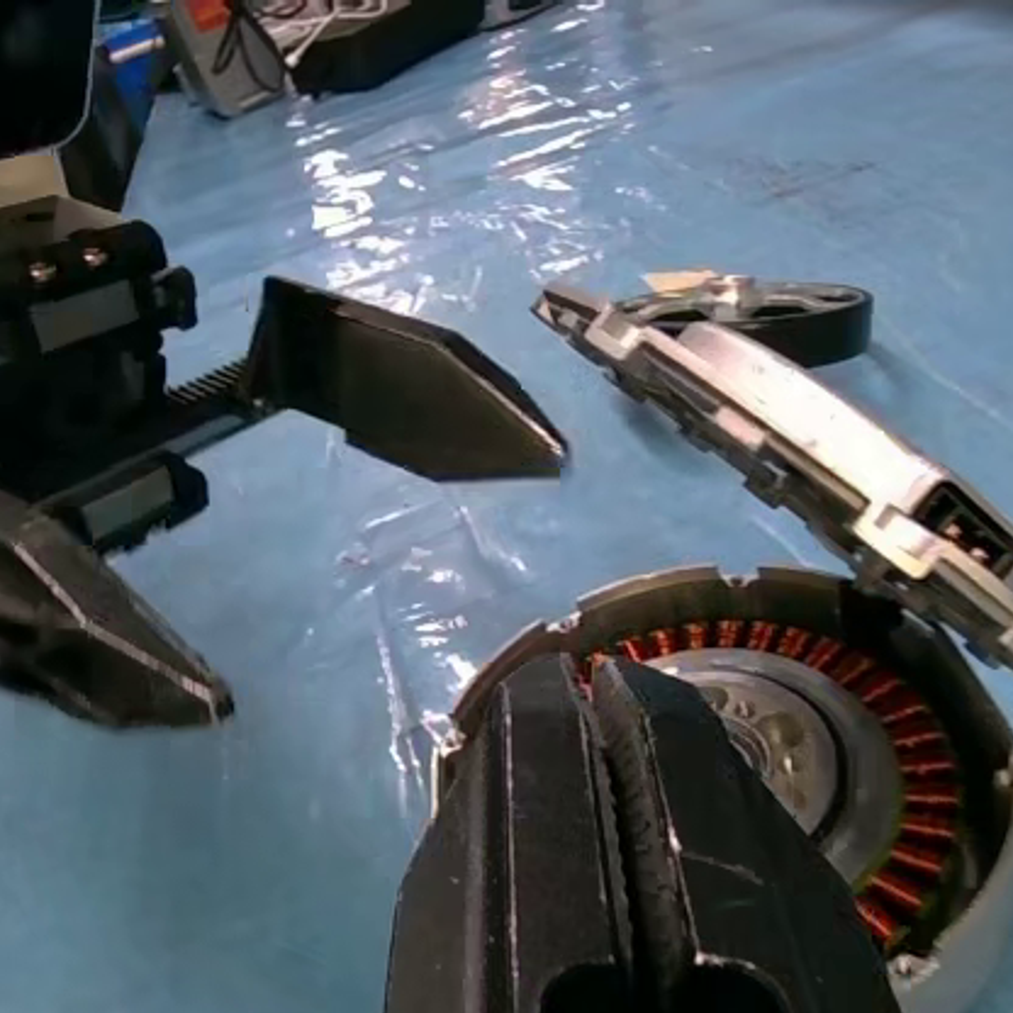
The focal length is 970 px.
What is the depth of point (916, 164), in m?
0.42
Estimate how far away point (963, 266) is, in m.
0.34
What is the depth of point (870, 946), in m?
0.06
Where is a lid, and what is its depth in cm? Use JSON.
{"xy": [924, 541], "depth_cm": 11.7}
